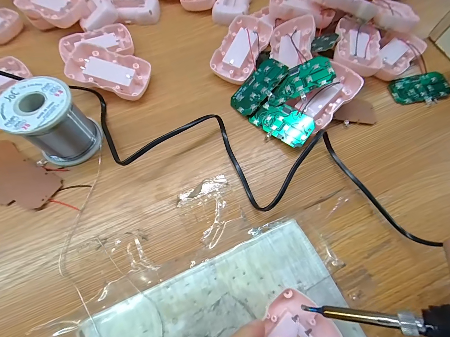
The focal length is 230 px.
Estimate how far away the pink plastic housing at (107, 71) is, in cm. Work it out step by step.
Endpoints: (70, 55), (148, 84)
True span ≈ 10.3 cm
Apparent span = √((148 - 70)² + (84 - 55)²) = 83 px
Depth = focal length · true span / apparent span = 230 · 10.3 / 83 = 28.5 cm
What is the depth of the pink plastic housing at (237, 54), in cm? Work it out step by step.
Endpoints: (258, 18), (223, 79)
True span ≈ 9.3 cm
Apparent span = √((258 - 223)² + (79 - 18)²) = 70 px
Depth = focal length · true span / apparent span = 230 · 9.3 / 70 = 30.6 cm
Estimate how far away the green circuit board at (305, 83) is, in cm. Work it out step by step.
Endpoints: (267, 102), (333, 70)
True span ≈ 8.3 cm
Apparent span = √((333 - 267)² + (102 - 70)²) = 73 px
Depth = focal length · true span / apparent span = 230 · 8.3 / 73 = 26.2 cm
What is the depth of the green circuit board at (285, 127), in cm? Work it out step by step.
Endpoints: (256, 111), (309, 137)
True span ≈ 6.6 cm
Apparent span = √((309 - 256)² + (137 - 111)²) = 59 px
Depth = focal length · true span / apparent span = 230 · 6.6 / 59 = 25.7 cm
